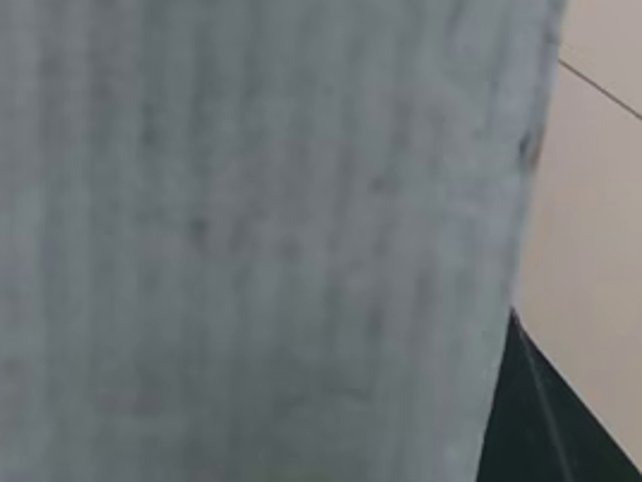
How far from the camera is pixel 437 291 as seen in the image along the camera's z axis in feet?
0.18

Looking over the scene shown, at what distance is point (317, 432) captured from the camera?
0.191 ft

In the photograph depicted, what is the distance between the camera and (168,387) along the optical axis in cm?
5.6

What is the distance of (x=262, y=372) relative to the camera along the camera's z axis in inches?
2.22

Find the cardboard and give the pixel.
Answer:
[53,77]

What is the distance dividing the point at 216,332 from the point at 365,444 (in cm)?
1.2

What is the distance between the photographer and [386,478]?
60 millimetres

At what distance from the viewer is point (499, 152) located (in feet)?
0.18

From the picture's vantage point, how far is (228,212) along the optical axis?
5.3 centimetres

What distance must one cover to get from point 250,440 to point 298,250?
13 mm

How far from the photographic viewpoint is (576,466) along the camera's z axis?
0.213 ft

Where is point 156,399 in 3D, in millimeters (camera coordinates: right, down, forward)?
(-10, 9, 56)

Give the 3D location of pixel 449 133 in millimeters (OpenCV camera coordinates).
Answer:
(7, -6, 53)

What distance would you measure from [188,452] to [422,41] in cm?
2.8
